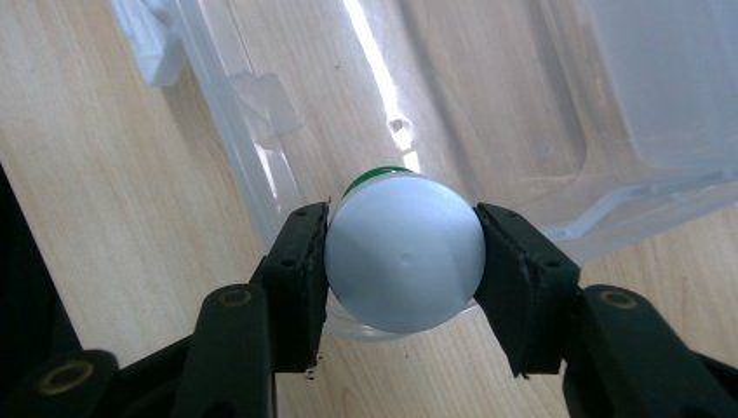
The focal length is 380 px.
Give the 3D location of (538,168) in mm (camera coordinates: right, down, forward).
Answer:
(104, -25, 228)

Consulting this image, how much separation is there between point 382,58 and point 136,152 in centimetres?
15.1

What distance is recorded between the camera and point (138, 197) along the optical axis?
0.707 ft

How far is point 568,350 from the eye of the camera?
0.072 m

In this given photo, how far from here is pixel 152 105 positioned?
0.214 meters

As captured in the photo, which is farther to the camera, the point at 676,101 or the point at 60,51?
the point at 676,101

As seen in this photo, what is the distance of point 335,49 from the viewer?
218mm

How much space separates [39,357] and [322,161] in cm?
28.3

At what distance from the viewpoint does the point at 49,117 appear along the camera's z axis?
211 millimetres

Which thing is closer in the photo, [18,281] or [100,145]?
[100,145]

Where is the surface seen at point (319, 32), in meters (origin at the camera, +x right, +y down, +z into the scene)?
(-0.028, -0.102, 0.217)

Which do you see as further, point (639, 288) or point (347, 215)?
point (639, 288)

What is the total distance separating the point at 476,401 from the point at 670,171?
18.7 cm

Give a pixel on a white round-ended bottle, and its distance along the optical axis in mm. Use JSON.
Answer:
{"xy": [404, 253], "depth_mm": 88}

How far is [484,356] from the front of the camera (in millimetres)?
231

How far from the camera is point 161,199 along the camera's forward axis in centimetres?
21.6

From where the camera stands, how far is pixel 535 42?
0.225 meters

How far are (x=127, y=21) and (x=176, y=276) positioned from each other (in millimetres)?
133
